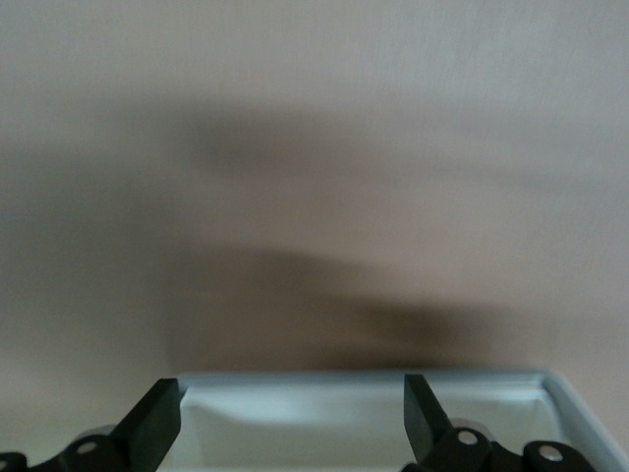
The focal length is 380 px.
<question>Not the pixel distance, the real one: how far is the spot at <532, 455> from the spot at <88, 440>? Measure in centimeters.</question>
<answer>11.8 centimeters</answer>
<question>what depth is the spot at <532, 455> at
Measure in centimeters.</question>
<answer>9.5 centimeters</answer>
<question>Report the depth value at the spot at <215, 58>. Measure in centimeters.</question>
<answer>20.6 centimeters</answer>
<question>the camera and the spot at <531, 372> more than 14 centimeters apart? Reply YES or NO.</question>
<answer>YES</answer>
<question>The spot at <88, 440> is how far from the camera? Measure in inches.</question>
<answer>4.2 inches</answer>
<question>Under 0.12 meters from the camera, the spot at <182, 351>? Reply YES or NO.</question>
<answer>NO</answer>
